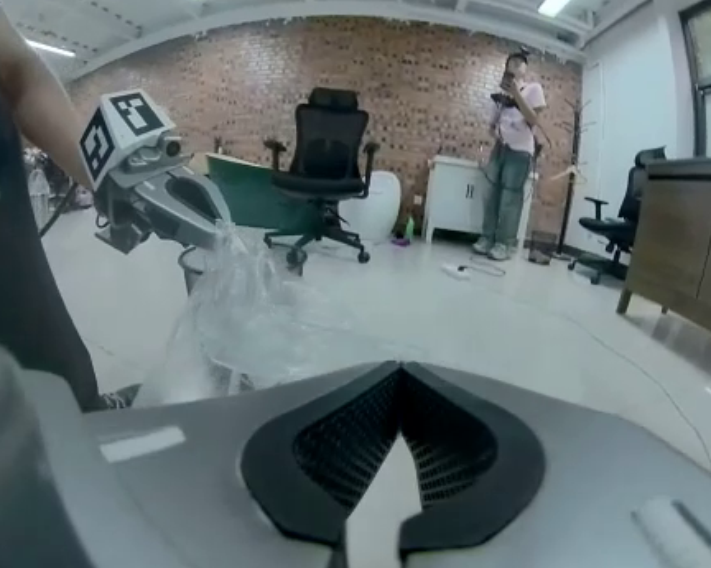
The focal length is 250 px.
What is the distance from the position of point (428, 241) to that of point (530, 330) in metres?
1.526

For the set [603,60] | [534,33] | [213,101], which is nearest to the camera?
[603,60]

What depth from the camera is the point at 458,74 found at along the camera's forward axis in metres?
1.934

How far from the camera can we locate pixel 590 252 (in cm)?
188.3

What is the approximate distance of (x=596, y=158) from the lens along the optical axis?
162.8cm

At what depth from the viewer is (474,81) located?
6.315 ft

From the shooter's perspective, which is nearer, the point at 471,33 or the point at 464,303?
the point at 464,303

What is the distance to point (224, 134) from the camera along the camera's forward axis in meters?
2.582

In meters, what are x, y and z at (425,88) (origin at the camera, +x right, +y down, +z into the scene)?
(0.670, -2.063, 2.059)

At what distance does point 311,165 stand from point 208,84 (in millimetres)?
2439

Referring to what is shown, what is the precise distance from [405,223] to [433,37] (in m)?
2.167

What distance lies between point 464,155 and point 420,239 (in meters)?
1.061

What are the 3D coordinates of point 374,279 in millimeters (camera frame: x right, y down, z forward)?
(89, -23, 1196)

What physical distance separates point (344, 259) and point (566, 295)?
1.295 m

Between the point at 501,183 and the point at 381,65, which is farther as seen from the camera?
the point at 381,65

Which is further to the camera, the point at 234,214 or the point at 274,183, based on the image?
the point at 234,214

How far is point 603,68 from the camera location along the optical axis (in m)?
1.198

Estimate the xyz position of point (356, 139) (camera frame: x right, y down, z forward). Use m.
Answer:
(-0.023, -0.994, 1.549)

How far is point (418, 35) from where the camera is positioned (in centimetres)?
184.5

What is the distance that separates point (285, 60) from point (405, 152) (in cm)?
180.4

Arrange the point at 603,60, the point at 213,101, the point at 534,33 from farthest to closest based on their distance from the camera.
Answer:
the point at 213,101 > the point at 534,33 > the point at 603,60

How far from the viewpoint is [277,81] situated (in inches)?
89.85

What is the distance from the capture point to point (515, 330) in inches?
29.97
